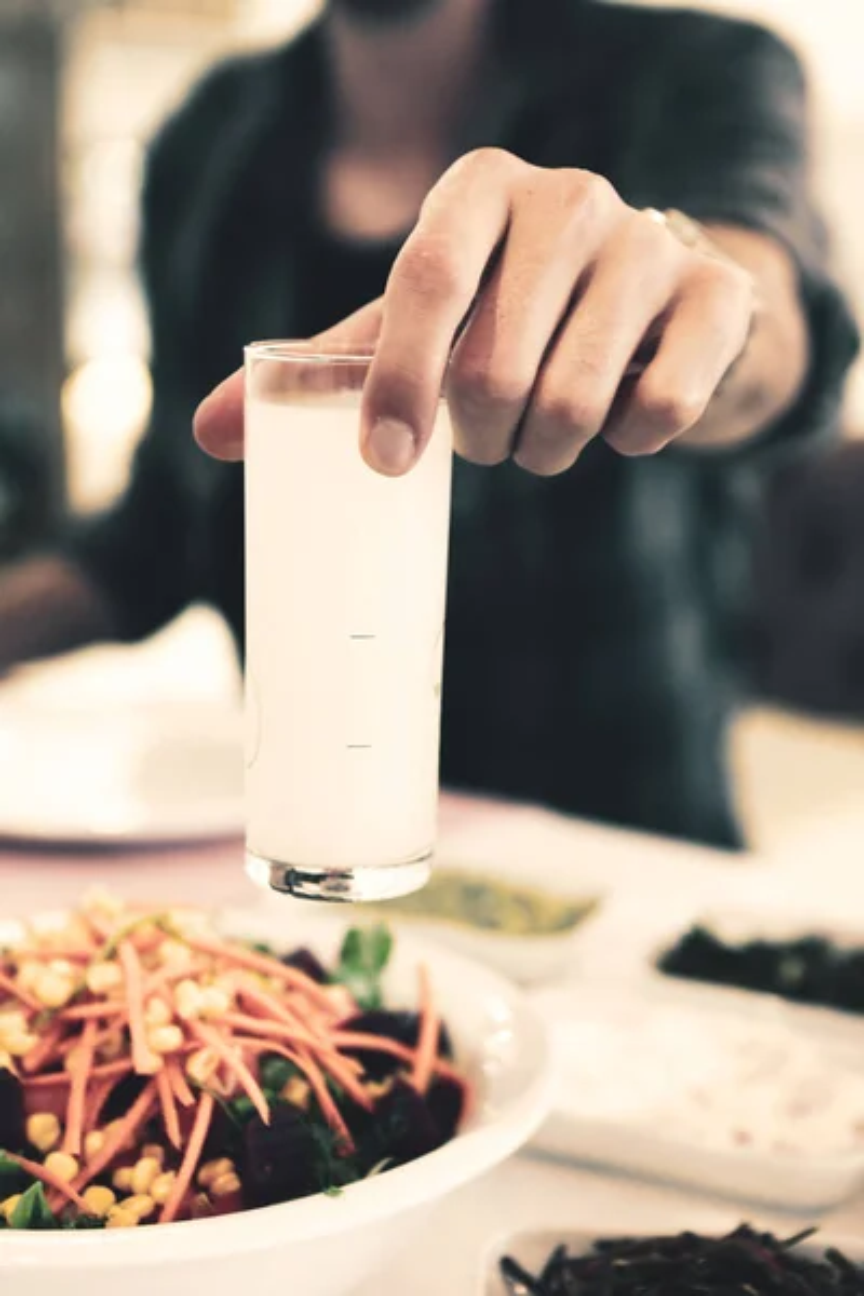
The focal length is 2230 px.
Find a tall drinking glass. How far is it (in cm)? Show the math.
Location: (338, 636)
Opposite edges: (329, 351), (351, 899)
Size in the image = √((351 - 329)² + (899 - 351)²) = 548 px
Physical size ≈ 14.4 cm
Distance from the camera = focal length × physical size / size in the image = 2230 × 14.4 / 548 = 58.6 cm
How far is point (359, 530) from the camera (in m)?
0.572
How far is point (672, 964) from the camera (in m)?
0.802
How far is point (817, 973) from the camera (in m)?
0.785
